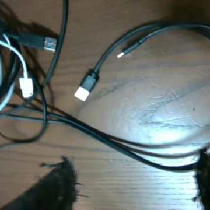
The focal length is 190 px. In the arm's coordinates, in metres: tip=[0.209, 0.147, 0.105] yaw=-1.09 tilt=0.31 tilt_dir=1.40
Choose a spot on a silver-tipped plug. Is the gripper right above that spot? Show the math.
Silver-tipped plug: pixel (85, 90)
Where the gripper would land: (157, 111)
Error right in the picture ~ -0.081 m
Error up in the picture ~ 0.021 m
Picture right, in the arm's axes = (cos(yaw), sin(yaw)) = (cos(-1.09), sin(-1.09)) = (0.462, -0.887)
Picture up, in the arm's axes = (-sin(yaw), cos(yaw)) = (0.887, 0.462)
Move = error right * picture right + error up * picture up = -0.081 * (0.462, -0.887) + 0.021 * (0.887, 0.462) = (-0.019, 0.082) m
Target = tip + move = (0.209, 0.147) + (-0.019, 0.082) = (0.190, 0.229) m
Length of the move = sqrt((-0.019)**2 + 0.082**2) = 0.084 m
Lined up (within 0.02 m)? 0.084 >= 0.02, so no
